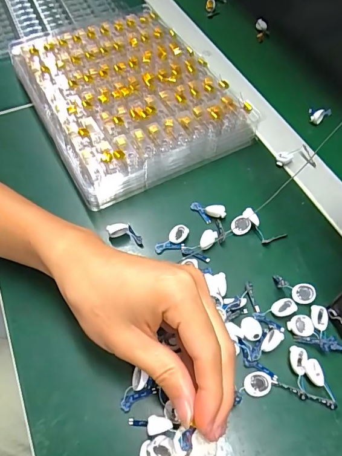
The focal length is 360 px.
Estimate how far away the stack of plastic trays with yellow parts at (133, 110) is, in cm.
40.9
